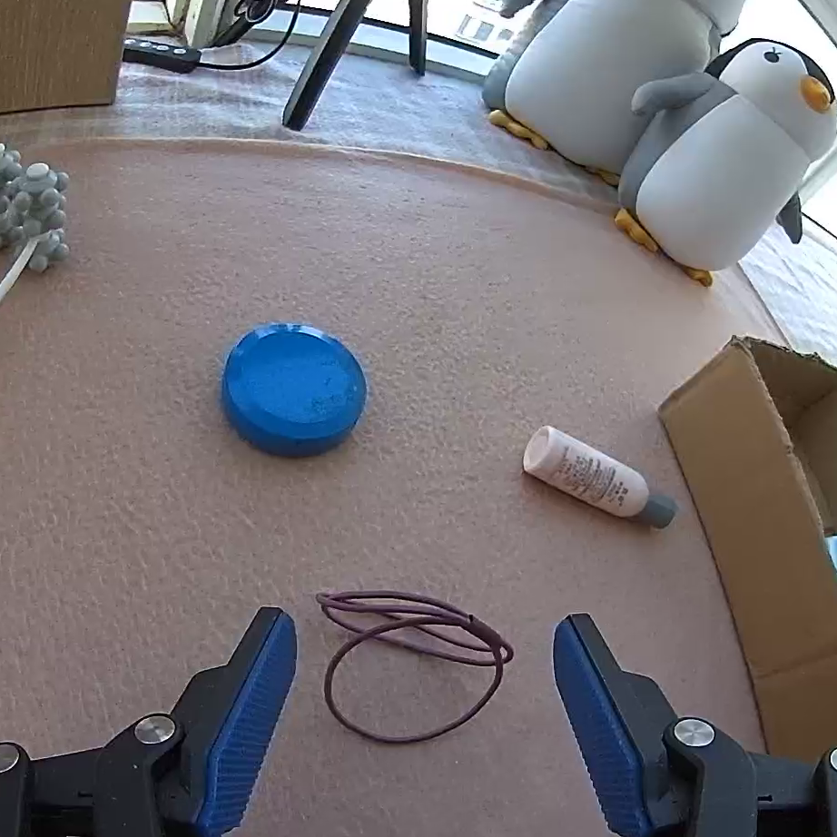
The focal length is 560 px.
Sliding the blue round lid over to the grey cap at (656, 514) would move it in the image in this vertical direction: down.
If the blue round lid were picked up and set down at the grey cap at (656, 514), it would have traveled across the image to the right.
